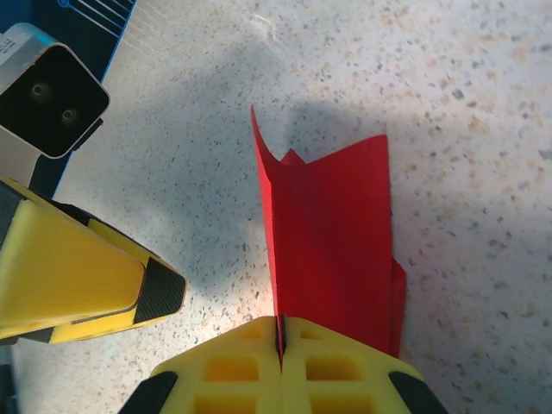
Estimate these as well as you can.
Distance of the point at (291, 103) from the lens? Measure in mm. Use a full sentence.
Measured from the camera, the point at (291, 103) is 199 mm away.

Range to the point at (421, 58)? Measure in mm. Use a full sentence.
The point at (421, 58) lies at roughly 146 mm from the camera.

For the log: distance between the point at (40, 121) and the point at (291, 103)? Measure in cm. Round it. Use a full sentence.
From the point at (40, 121) to the point at (291, 103) it is 13 cm.

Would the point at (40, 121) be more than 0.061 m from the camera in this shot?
yes

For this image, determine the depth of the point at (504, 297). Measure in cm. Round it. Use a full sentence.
Seen from the camera, the point at (504, 297) lies at a depth of 10 cm.

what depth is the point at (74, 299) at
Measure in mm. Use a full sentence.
In camera coordinates, the point at (74, 299) has a depth of 97 mm.

